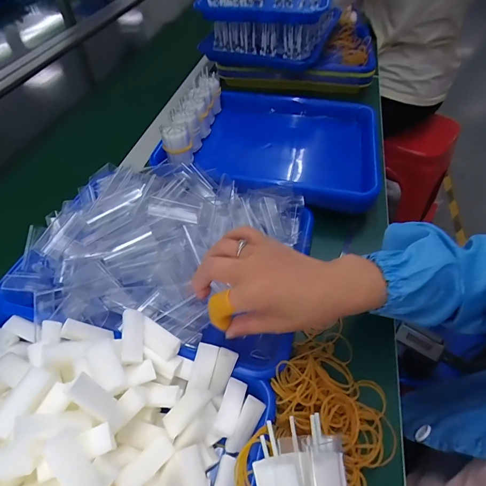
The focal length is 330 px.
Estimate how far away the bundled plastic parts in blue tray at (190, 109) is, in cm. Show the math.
Edges: (218, 78), (167, 158)
Real size ~ 15.3 cm
Size in the image = sqrt((218 - 167)**2 + (158 - 78)**2) = 95 px
Depth = focal length * real size / size in the image = 330 * 15.3 / 95 = 53.1 cm
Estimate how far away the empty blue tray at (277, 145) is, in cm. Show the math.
Edges: (202, 140), (382, 176)
Real size ~ 30.4 cm
Size in the image = sqrt((382 - 202)**2 + (176 - 140)**2) = 184 px
Depth = focal length * real size / size in the image = 330 * 30.4 / 184 = 54.5 cm
